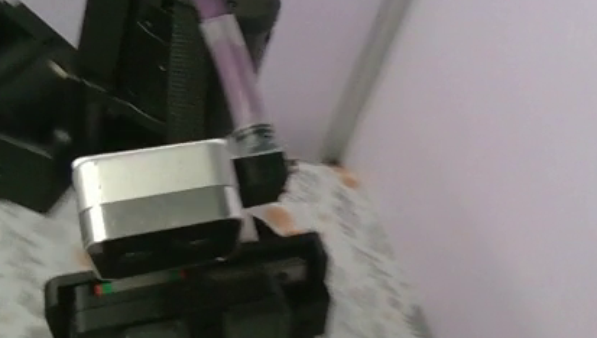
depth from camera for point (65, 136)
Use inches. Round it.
11 in
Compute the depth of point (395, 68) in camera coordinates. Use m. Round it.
0.86 m
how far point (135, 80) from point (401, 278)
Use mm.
590 mm
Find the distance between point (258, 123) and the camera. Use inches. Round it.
7 in
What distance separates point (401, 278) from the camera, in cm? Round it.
79 cm
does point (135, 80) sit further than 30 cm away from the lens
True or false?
false
